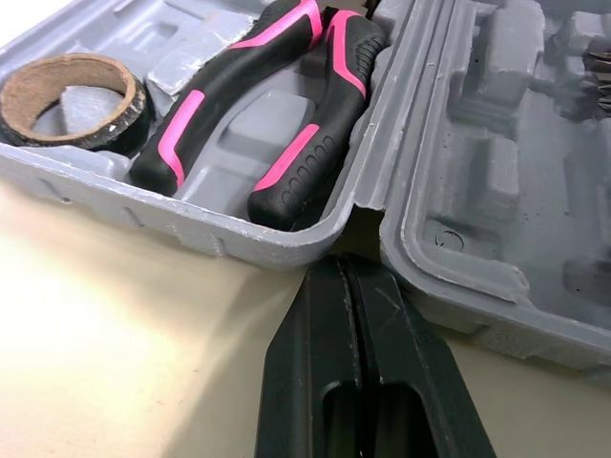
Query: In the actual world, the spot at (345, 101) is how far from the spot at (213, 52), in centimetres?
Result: 5.0cm
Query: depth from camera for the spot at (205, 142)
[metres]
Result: 0.109m
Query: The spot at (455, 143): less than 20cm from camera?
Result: yes
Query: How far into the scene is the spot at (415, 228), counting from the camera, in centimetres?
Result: 7.7cm
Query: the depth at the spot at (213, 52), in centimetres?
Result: 12.5cm
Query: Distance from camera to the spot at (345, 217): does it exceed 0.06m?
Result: yes
